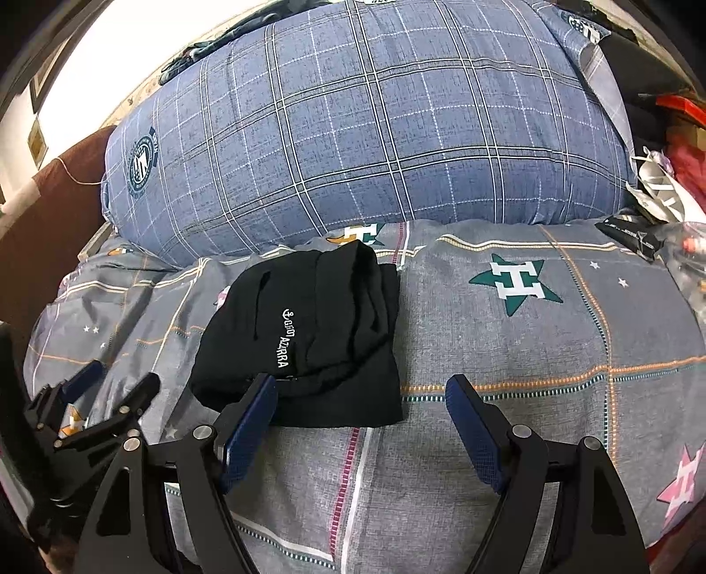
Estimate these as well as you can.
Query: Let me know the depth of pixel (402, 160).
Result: Around 0.377 meters.
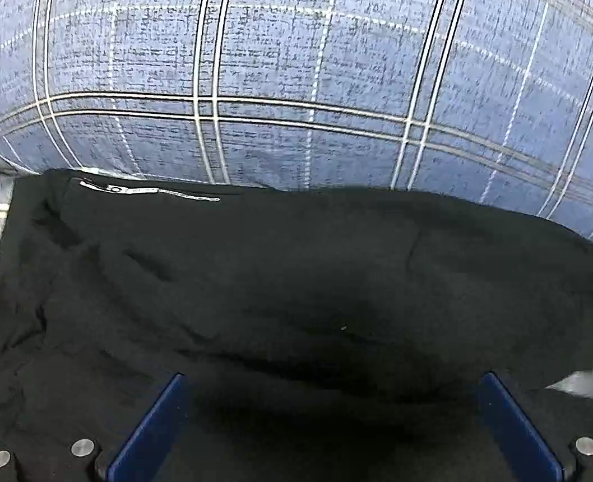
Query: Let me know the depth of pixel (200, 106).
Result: Around 0.270 meters.
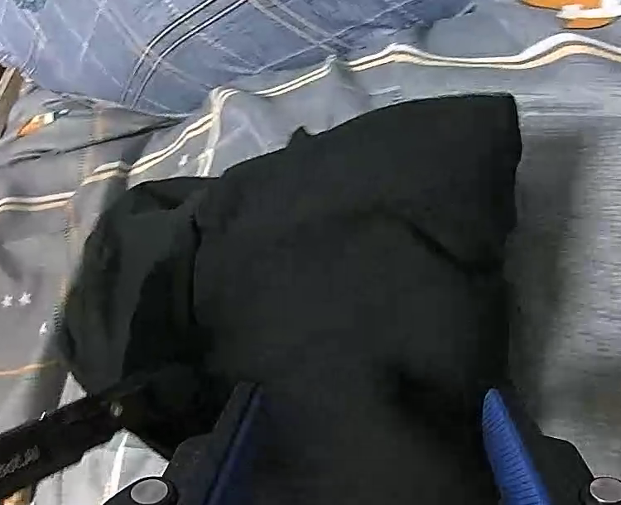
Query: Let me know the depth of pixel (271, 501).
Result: Around 0.161 meters.
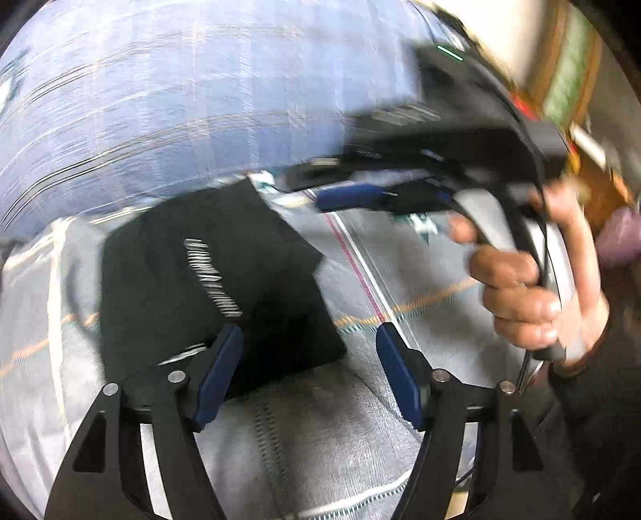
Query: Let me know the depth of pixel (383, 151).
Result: Around 0.109 meters.
